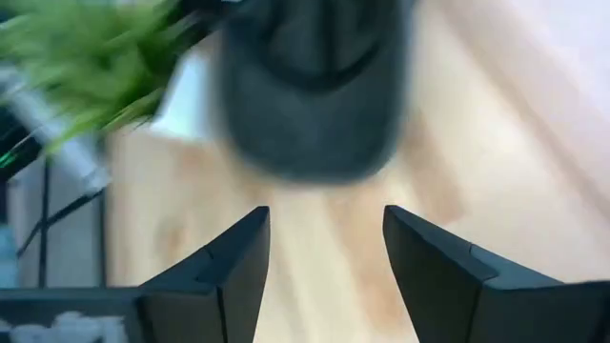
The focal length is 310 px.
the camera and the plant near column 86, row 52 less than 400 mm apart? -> Yes
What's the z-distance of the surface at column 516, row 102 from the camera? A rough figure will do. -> 8 in
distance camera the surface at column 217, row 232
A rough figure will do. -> 10 in
